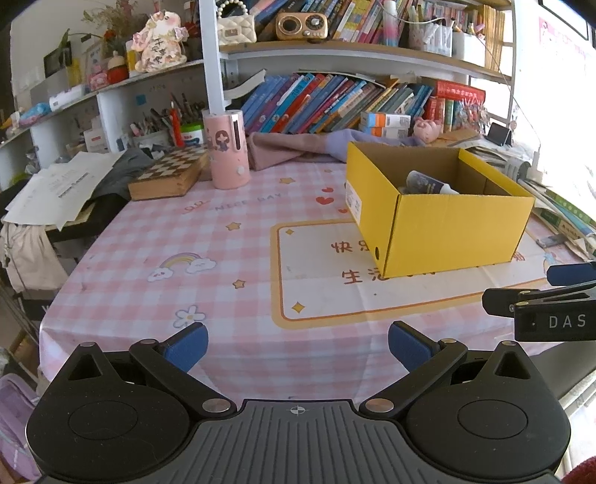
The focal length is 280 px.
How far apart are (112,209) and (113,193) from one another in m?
0.05

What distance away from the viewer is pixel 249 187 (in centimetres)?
58.0

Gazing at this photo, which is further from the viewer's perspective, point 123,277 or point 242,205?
point 242,205

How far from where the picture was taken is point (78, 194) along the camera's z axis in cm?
53.1

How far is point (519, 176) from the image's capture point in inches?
20.39

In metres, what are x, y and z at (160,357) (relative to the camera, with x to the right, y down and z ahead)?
(-0.046, 0.034, 0.080)

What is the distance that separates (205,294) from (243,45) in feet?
2.08

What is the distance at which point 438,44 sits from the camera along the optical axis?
20.79 inches

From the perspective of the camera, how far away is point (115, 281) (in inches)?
13.93

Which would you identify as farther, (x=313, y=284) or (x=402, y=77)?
(x=402, y=77)

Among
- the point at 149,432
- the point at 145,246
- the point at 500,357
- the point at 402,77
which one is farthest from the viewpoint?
the point at 402,77

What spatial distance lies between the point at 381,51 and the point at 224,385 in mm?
855

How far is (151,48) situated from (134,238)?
1.739 ft

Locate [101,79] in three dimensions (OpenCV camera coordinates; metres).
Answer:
(-0.636, -0.570, 0.582)

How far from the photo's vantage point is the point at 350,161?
0.45 m

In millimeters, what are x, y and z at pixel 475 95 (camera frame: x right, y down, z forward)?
(617, -567, 707)

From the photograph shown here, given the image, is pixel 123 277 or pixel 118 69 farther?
pixel 118 69

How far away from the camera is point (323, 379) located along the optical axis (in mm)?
306

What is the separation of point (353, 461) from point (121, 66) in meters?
0.99

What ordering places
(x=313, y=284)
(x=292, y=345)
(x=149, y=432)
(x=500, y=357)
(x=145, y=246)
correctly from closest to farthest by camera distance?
(x=149, y=432)
(x=500, y=357)
(x=292, y=345)
(x=313, y=284)
(x=145, y=246)

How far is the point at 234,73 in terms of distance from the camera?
812 mm

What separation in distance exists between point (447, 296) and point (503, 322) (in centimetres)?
9.5

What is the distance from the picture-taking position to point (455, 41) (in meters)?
0.53
